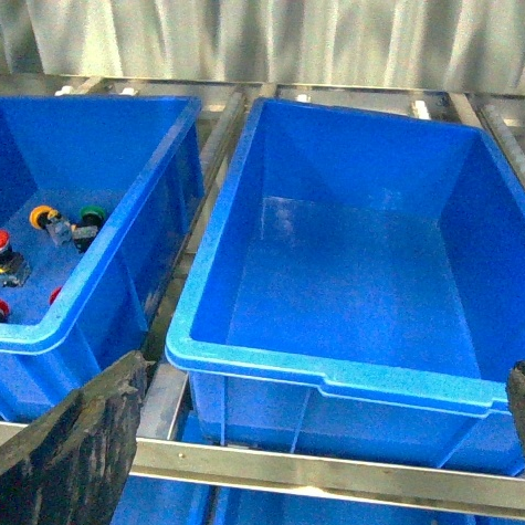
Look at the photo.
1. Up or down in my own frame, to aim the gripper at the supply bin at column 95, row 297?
down
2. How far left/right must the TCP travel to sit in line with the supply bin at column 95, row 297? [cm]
left 17cm
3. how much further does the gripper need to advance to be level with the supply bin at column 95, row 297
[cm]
25cm
